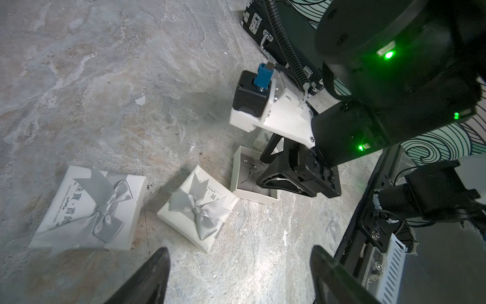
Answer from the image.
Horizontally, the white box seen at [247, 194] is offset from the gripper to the right.
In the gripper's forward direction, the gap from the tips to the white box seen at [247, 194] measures 150 mm.
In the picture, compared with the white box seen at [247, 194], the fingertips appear lower.
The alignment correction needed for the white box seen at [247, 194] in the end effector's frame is 11 mm to the right and 84 mm down.
